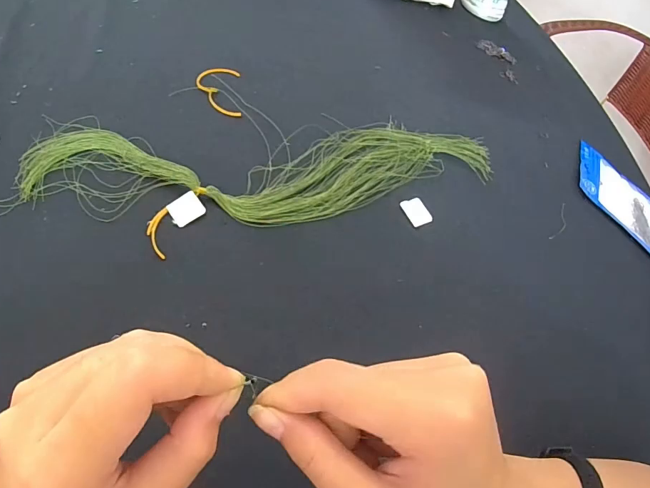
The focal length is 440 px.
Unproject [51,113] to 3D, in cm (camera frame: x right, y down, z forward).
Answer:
(-20.9, -11.0, 28.7)

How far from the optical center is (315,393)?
132 millimetres

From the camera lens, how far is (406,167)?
0.33 m

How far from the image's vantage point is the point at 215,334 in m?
0.23

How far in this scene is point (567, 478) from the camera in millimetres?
167

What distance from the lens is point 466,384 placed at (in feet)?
0.42

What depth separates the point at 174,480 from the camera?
0.12 meters

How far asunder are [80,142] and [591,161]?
0.48m

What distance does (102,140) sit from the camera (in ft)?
0.92

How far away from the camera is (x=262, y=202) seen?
0.28 meters

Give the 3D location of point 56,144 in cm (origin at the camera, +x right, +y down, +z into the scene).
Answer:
(-19.1, -7.8, 27.1)

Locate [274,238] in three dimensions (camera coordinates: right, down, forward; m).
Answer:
(-0.031, -0.004, 0.272)

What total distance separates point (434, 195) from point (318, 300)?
131mm

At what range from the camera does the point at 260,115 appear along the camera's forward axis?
32.3 cm
